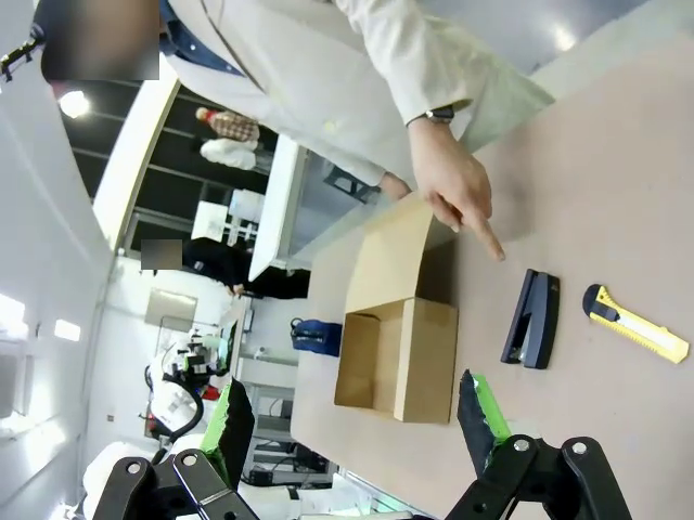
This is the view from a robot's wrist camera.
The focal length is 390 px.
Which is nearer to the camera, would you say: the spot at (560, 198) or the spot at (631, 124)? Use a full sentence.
Weighing the spot at (560, 198) against the spot at (631, 124) for camera distance, the nearer is the spot at (631, 124).

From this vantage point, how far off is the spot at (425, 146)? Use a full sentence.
As far as I can tell, the spot at (425, 146) is 0.465 metres from the camera.

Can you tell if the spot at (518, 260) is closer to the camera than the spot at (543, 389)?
No

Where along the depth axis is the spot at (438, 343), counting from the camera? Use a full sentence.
From the viewpoint of this photo, the spot at (438, 343) is 0.574 metres away.

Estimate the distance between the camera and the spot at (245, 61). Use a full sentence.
Along the camera's viewing axis, the spot at (245, 61) is 0.620 metres out.

